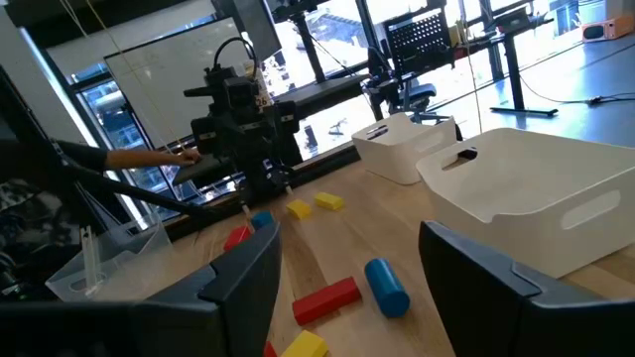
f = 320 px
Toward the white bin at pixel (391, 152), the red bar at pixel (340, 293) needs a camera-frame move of 97 mm right, 172 mm up and 196 mm forward.
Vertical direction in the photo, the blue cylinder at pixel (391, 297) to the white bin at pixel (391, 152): up.
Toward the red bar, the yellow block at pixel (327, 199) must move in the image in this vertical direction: down.
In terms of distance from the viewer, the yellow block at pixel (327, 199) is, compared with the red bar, farther.
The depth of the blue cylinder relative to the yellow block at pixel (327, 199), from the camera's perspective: closer.
